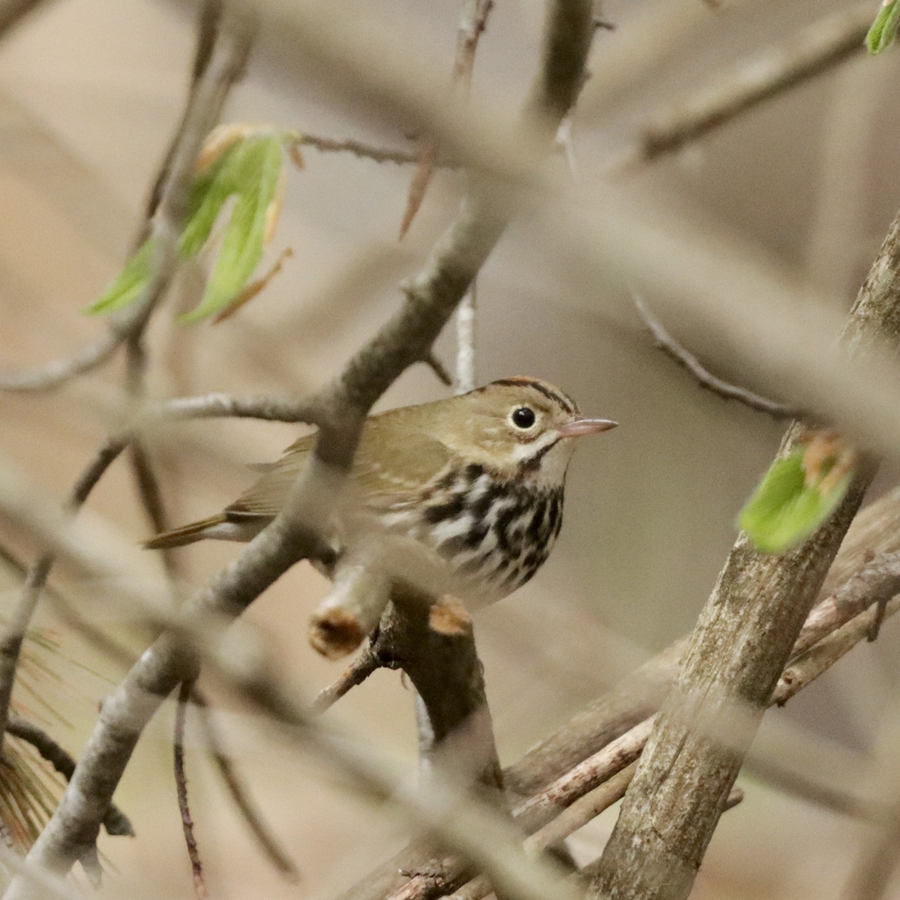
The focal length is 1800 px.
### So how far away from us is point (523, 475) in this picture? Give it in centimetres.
59.2 cm

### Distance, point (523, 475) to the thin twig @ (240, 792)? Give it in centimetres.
14.0 cm

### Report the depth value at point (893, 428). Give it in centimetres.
28.9 cm

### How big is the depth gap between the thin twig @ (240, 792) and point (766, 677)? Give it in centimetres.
9.2 cm

